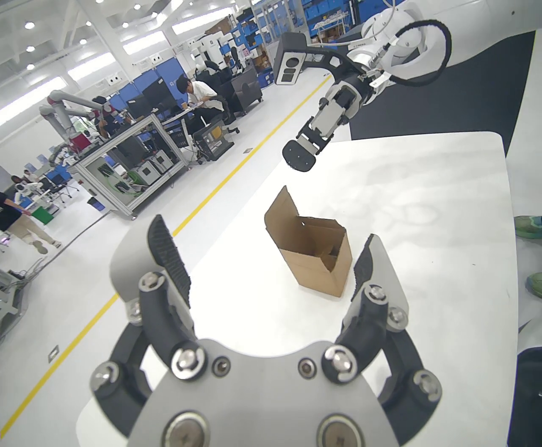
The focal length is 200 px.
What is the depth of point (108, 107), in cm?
266.8
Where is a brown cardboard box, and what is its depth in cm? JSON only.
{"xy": [313, 246], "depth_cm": 38.2}
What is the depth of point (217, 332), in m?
0.390
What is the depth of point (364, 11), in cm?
497.8
